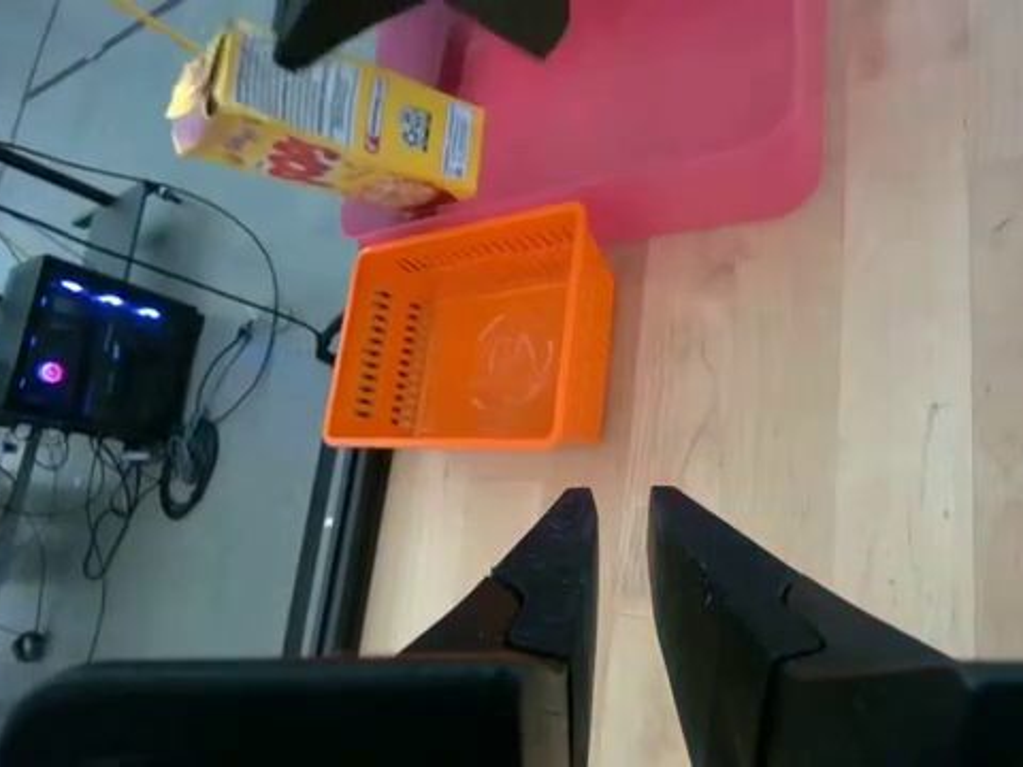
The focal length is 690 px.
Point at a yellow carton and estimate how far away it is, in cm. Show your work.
Location: (344, 128)
Endpoints: (313, 185), (346, 55)
Size in the image = sqrt((346 - 313)^2 + (185 - 55)^2) = 134 px
Actual size ≈ 6.2 cm
Distance = focal length * actual size / size in the image = 690 * 6.2 / 134 = 31.9 cm
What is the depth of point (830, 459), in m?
0.275
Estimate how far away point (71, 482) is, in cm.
255.2
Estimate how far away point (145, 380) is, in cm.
216.8
